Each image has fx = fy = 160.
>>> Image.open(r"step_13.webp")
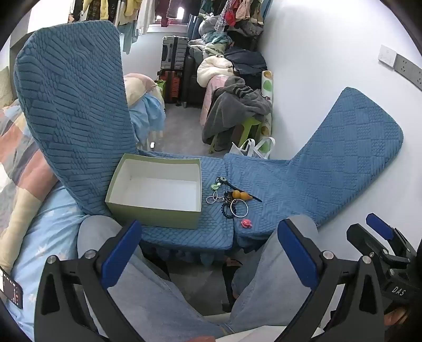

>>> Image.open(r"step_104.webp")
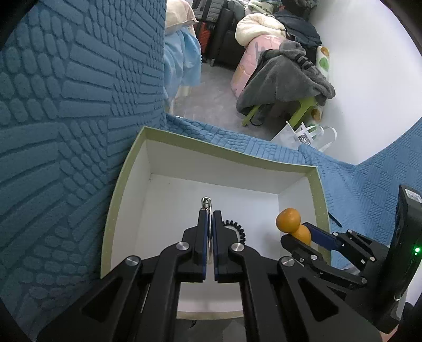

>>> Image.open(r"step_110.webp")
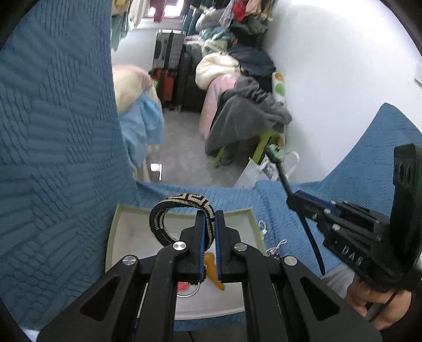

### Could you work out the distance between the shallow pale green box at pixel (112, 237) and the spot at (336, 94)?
1.00 metres

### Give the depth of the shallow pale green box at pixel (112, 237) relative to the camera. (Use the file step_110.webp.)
0.20 metres

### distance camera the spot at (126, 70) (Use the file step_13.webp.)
1.77 metres

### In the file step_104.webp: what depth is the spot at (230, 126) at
0.96 metres

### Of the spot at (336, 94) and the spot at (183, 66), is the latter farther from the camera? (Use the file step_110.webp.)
yes

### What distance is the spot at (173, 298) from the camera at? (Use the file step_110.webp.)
0.05 metres

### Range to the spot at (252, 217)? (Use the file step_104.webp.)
0.26 metres

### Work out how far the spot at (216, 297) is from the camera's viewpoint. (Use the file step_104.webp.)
0.18 metres

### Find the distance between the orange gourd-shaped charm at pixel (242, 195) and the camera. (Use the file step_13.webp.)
0.53 metres

